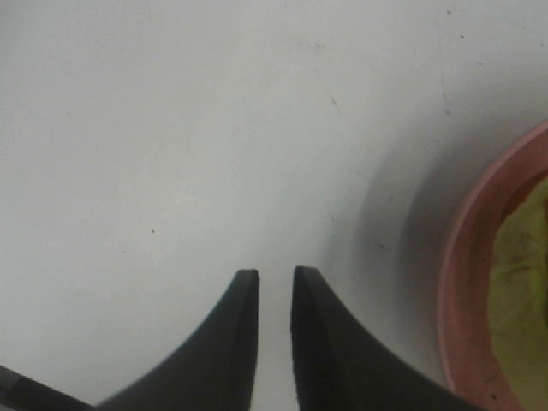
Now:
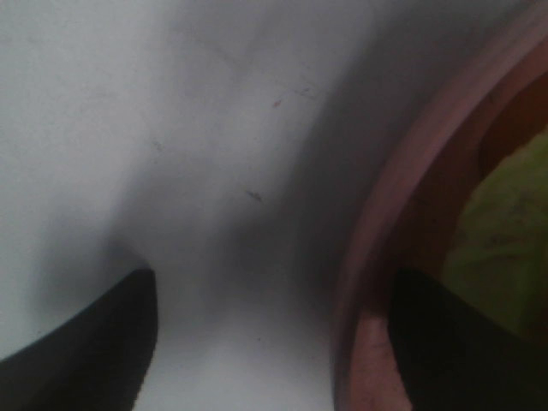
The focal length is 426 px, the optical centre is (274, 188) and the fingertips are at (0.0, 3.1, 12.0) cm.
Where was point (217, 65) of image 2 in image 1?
[361, 181]
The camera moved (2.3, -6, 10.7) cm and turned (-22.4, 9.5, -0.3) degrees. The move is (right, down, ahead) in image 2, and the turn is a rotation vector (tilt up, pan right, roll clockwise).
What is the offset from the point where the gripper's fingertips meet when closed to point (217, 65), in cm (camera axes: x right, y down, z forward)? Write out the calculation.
Match in image 1: (361, 181)
Lens distortion: small
Corrected for the turn = (361, 181) rotated by (22.4, -9.5, 0.3) degrees = (293, 6)
Disparity in x = 293 - 217 = 76 px
Pixels from centre = 293 - 274 = 19 px
Depth = (focal length * move right - pixels from centre * move ahead) / disparity = (426 * 2.3 - 19 * 10.7) / 76 = (979.8 - 203.3) / 76 = 776.5 / 76 = 10.2 cm
Right of the camera = (x - centre x) * depth / focal length = (217 - 274) * 10.2 / 426 = -1.4 cm
Down from the camera = (y - centre y) * depth / focal length = (65 - 188) * 10.2 / 426 = -2.9 cm
Offset = (right, down, depth) - fingertips = (-1.4, -2.9, 10.2) - (0.0, 3.1, 12.0) = (-1.4, -6.0, -1.8) cm
Is that point where the fingertips would close? no
